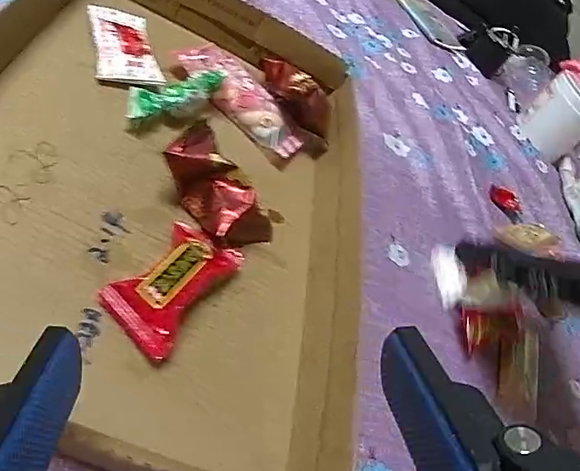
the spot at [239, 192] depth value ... 24 cm
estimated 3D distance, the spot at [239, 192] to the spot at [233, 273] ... 4 cm
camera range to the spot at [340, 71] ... 37 cm
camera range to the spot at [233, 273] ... 25 cm
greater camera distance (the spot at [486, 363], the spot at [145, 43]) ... The spot at [486, 363]
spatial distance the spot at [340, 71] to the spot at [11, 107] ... 23 cm
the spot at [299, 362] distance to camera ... 25 cm
